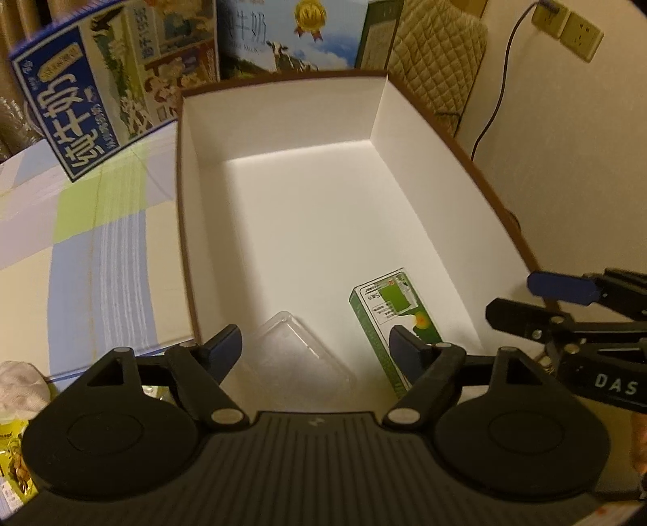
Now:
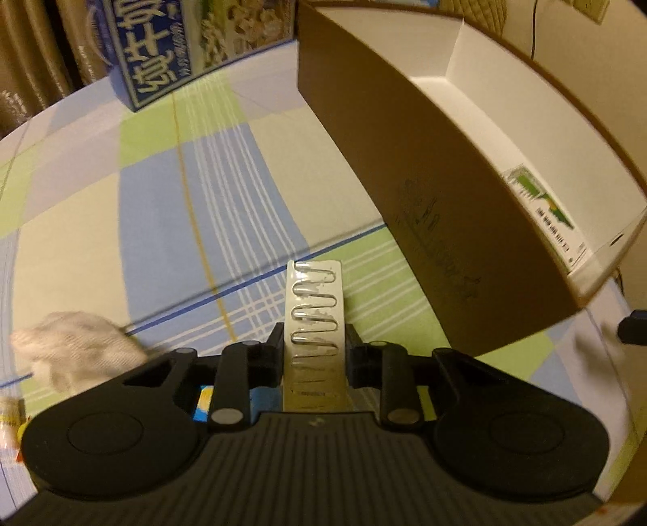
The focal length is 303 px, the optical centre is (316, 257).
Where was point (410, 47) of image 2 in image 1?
[318, 115]
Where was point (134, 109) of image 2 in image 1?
[72, 179]
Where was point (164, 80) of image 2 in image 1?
[93, 154]
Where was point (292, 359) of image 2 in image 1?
hidden
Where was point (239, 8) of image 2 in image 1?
[157, 79]
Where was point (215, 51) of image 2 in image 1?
[138, 122]
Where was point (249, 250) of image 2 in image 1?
[120, 339]
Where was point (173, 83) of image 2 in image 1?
[102, 156]
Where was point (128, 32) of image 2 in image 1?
[54, 120]
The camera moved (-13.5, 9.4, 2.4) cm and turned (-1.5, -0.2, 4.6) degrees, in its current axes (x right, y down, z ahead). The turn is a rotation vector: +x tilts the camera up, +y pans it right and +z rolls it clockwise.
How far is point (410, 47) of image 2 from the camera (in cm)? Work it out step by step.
Match in image 1: (318, 115)
Lens distortion: too large to triangulate
Depth ≈ 31.5 cm
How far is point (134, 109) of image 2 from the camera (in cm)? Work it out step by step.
Match in image 1: (72, 179)
Lens distortion: too large to triangulate
Depth ≈ 29.6 cm
